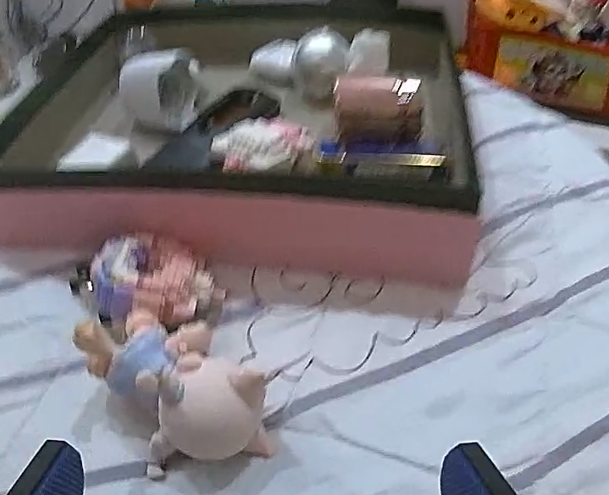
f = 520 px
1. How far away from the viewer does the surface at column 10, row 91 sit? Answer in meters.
Approximately 1.042 m.
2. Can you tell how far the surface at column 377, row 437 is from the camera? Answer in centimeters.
Approximately 19.5 cm.
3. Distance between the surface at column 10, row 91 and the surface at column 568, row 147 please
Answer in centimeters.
Approximately 115.2 cm.
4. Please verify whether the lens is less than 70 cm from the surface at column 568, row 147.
Yes.
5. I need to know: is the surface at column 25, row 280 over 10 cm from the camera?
Yes.
